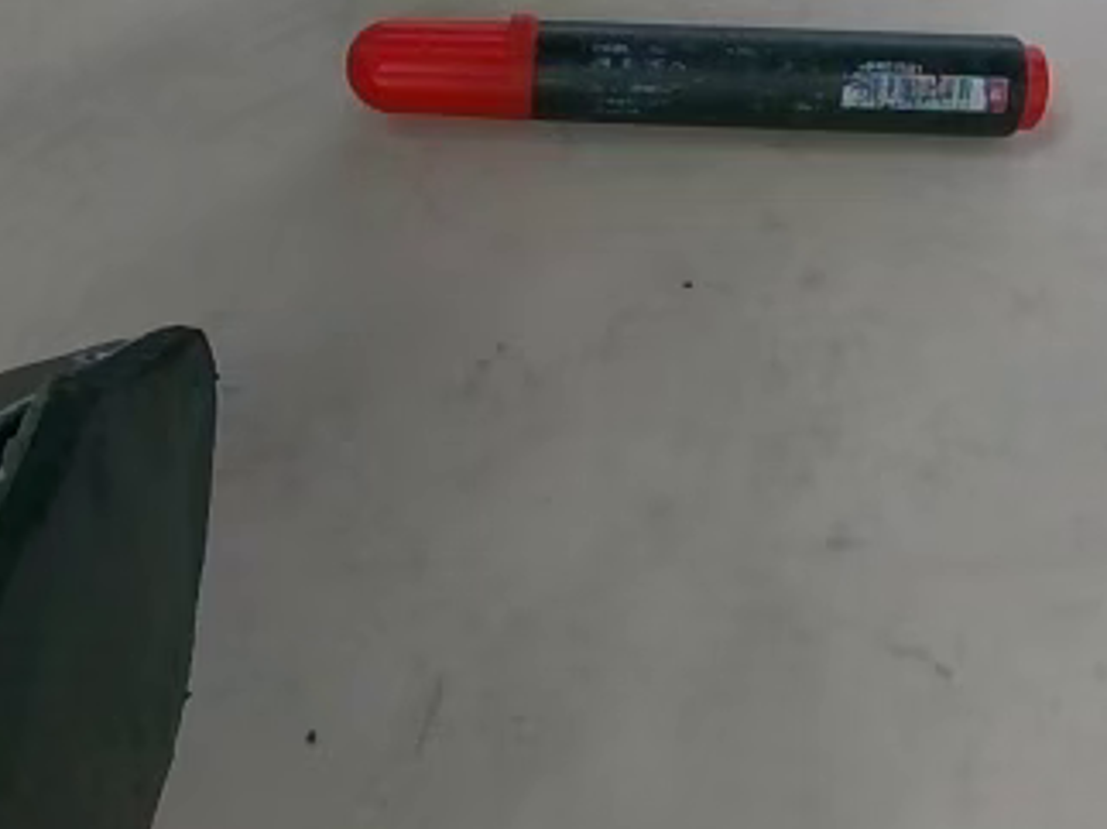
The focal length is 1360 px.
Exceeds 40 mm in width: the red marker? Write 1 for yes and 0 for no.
0
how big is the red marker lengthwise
Around 107 mm.
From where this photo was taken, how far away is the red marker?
Around 207 mm.
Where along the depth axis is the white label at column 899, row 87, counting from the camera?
Around 207 mm.
